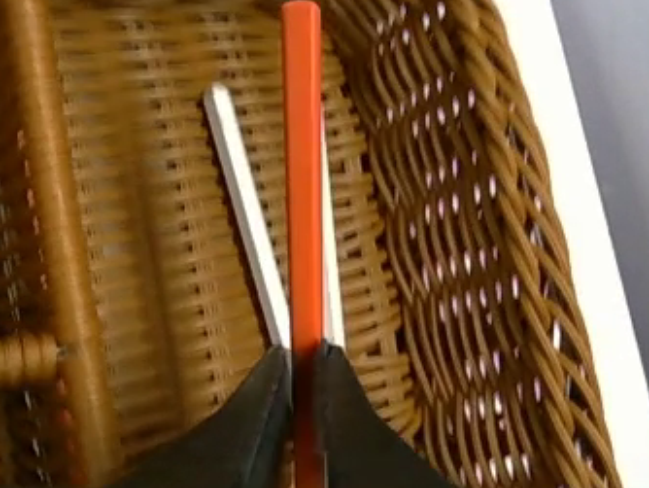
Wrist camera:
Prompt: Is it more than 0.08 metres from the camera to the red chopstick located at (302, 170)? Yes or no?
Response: yes

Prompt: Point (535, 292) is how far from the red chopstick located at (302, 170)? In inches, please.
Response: Close to 3.8 inches.

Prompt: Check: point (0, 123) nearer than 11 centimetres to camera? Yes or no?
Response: no

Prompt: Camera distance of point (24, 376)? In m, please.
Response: About 0.132 metres from the camera.

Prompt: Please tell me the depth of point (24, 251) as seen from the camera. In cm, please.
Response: 15.0 centimetres or so.

